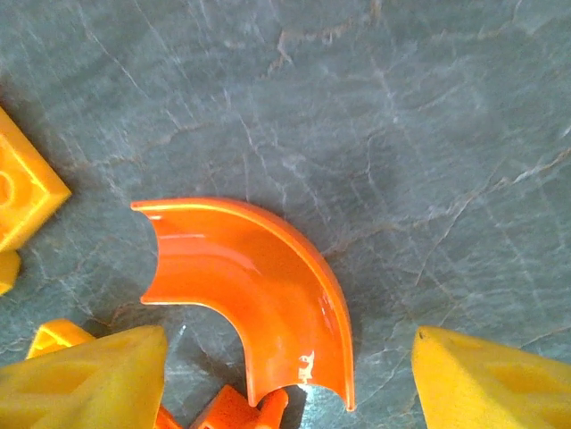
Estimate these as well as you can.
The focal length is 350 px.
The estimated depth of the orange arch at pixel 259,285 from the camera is 4.5 inches.
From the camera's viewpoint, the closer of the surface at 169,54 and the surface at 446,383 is the surface at 446,383.
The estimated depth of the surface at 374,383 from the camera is 4.6 inches.
